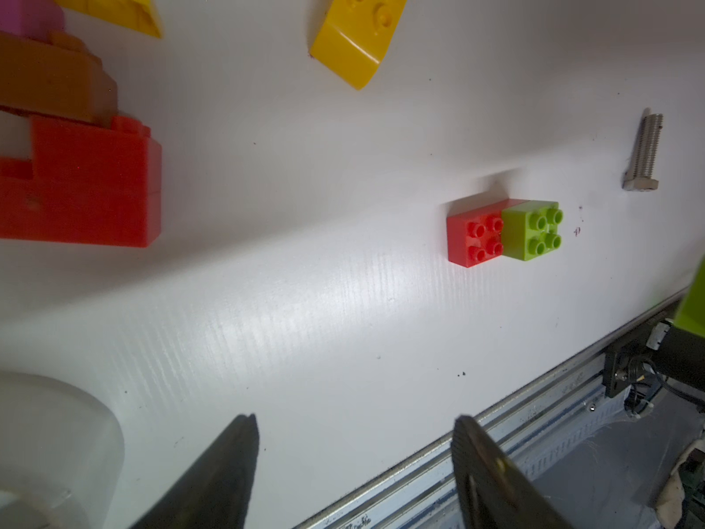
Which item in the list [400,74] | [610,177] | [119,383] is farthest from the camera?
[610,177]

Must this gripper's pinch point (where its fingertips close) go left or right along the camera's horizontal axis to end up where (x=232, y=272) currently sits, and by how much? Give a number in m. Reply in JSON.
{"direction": "left", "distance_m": 0.064}

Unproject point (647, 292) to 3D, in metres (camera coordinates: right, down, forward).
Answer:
(0.361, 0.032, 0.356)

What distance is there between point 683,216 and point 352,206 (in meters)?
0.432

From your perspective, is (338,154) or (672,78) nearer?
(338,154)

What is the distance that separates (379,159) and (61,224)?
0.475ft

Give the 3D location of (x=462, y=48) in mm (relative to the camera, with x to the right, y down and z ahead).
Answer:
(68, -125, 181)

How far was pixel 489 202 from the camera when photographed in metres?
0.218

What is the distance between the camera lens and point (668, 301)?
38.5cm

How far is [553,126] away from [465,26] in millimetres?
106

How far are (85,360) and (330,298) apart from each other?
0.123 m

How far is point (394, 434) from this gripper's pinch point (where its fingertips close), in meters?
0.162

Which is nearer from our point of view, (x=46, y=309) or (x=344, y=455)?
(x=46, y=309)

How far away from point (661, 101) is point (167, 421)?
1.539 ft

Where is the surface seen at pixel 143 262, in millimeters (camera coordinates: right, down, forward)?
(-98, -1, 140)

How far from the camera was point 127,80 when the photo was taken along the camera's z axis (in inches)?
4.87

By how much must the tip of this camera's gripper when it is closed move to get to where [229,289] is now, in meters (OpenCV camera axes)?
(-0.067, -0.038, 0.063)

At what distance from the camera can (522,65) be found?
202mm

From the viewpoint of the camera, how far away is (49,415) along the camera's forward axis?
0.123 metres

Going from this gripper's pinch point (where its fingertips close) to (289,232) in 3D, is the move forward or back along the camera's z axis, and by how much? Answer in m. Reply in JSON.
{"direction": "forward", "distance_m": 0.069}

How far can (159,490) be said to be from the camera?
16.8 centimetres

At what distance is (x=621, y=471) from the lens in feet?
1.481

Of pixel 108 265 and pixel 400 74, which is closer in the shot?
pixel 108 265

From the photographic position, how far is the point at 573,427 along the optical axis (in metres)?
0.352

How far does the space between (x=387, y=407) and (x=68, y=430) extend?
180mm

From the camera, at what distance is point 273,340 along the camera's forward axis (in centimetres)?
17.5

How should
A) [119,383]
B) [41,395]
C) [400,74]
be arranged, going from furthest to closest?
1. [400,74]
2. [119,383]
3. [41,395]
